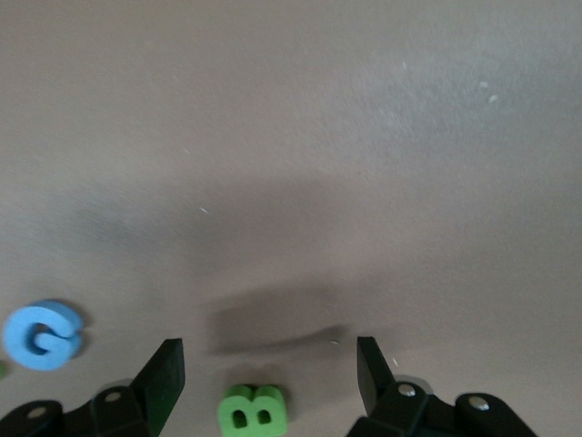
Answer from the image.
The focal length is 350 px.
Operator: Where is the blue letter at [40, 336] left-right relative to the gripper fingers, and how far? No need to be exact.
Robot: 10 centimetres to the left.
